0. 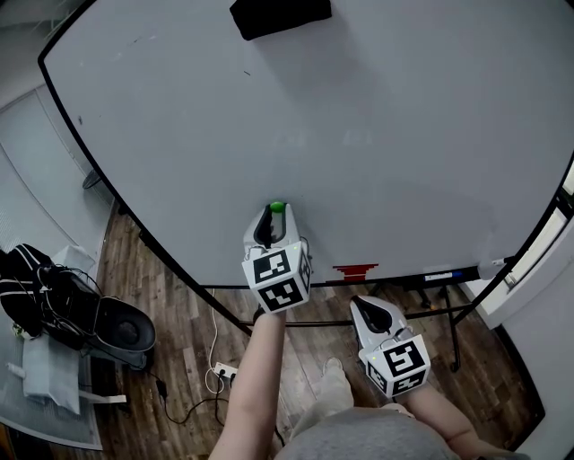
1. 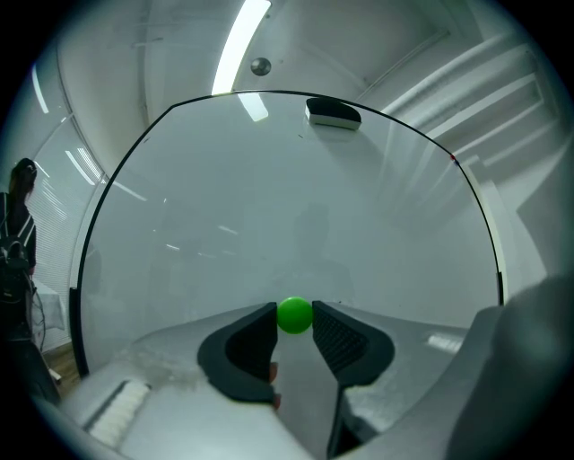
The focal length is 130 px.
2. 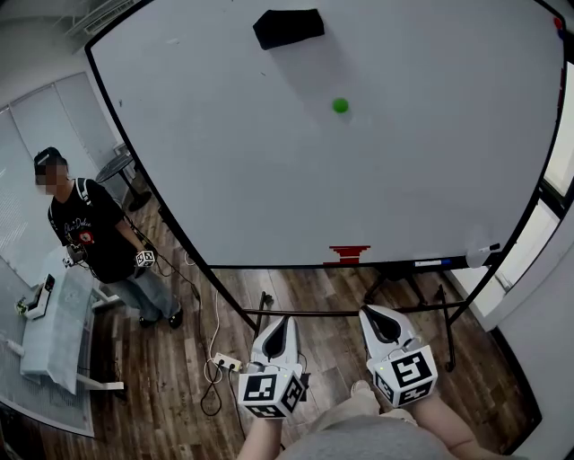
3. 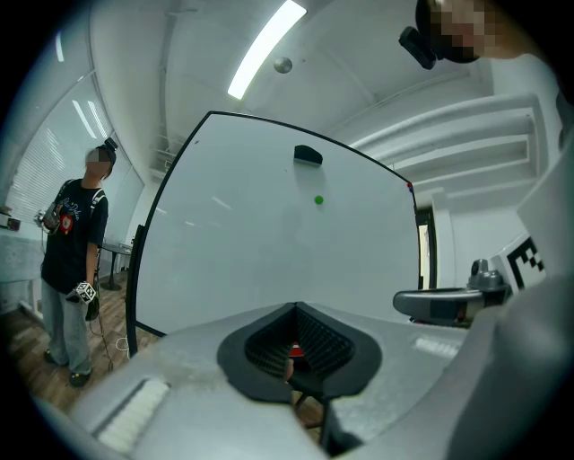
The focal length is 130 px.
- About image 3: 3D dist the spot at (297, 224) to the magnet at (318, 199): 12.2 cm
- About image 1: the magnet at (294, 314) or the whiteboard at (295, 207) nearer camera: the magnet
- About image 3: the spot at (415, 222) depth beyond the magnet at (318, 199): 13.4 cm
